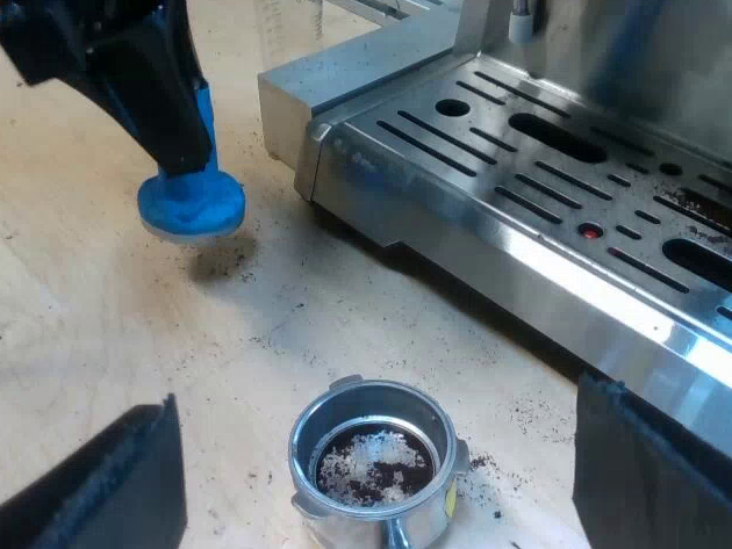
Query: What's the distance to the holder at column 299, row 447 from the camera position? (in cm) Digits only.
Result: 24.5
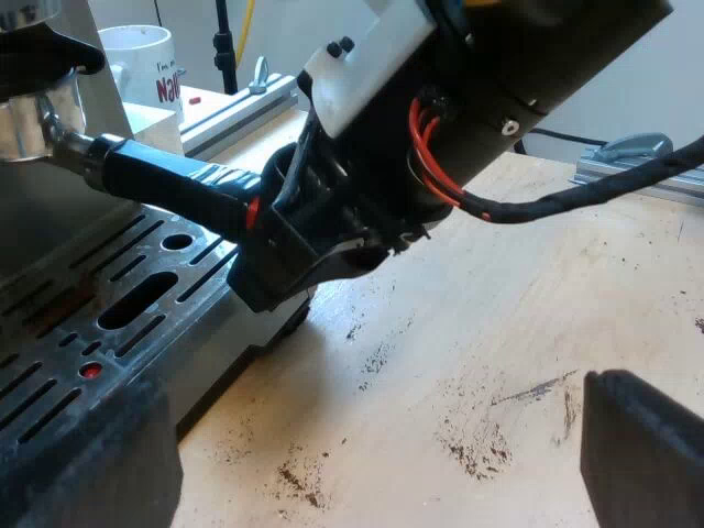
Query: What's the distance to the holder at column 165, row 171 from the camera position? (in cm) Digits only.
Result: 28.7
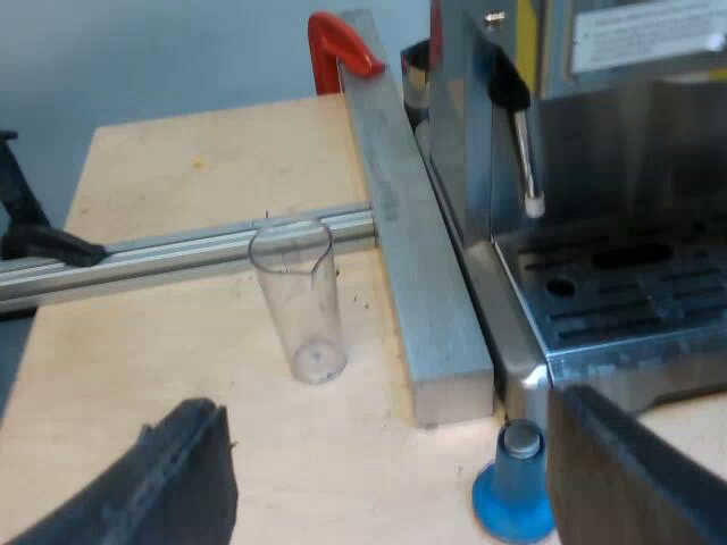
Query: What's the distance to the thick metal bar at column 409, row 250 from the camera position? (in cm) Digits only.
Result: 49.6
